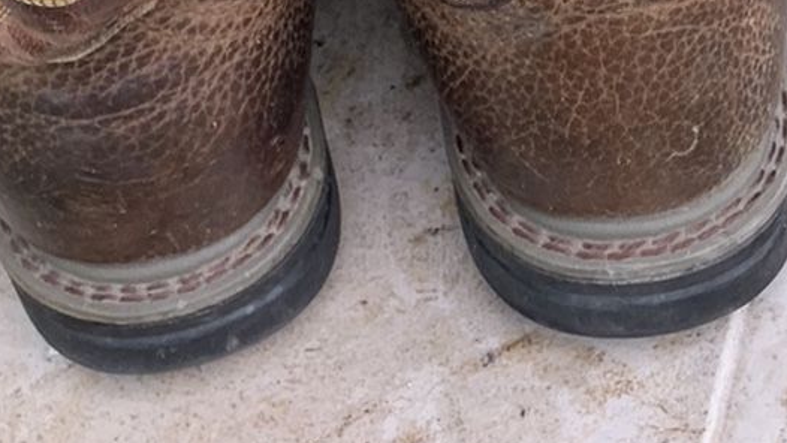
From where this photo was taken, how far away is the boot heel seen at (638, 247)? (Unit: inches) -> 26.5
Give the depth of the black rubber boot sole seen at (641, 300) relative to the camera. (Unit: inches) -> 26.7
